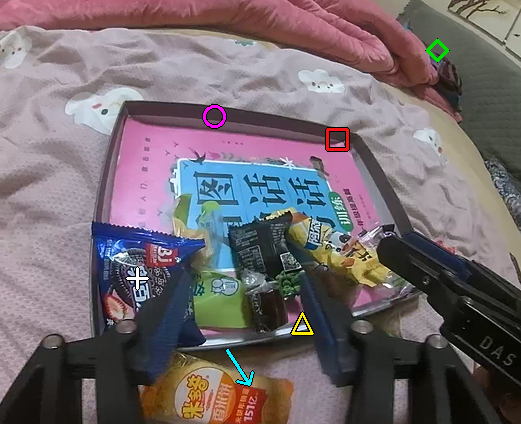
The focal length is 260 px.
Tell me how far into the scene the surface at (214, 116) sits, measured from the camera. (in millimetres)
271 mm
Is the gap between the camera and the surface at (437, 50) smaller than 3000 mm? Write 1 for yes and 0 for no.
1
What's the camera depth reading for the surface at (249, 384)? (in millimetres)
127 mm
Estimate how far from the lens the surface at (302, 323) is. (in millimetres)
182 mm
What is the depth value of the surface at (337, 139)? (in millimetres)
337 mm
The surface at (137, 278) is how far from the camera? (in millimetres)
134 mm
